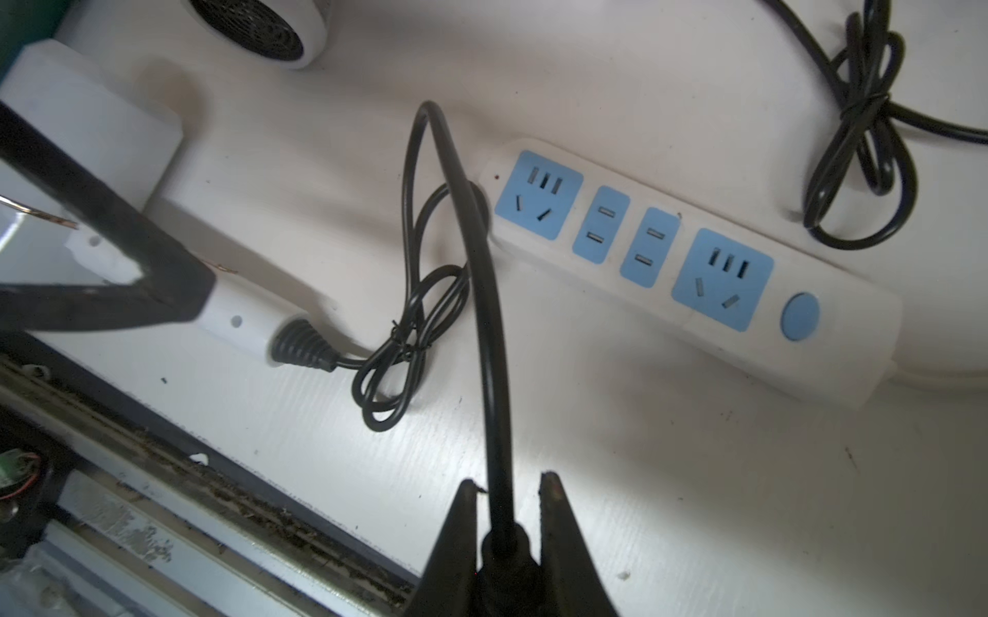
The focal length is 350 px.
1. Not the length, the width: how wide is the white power strip seen at (694, 257) (centimeters)? No need to be exact.
around 5 cm
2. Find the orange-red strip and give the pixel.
This image doesn't seem to have an orange-red strip in it.
